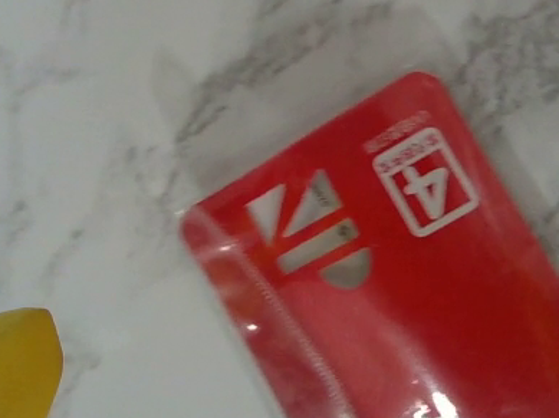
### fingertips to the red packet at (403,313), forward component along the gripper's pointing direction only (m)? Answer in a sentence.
Projected onto the approach axis, the distance from the fingertips to the red packet at (403,313) comes to 0.036 m.

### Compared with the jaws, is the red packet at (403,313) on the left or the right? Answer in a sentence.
The side of the gripper that the red packet at (403,313) is on is the right.

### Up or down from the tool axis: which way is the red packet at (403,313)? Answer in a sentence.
For pointing at the red packet at (403,313), the required vertical shift in the end effector's frame is down.

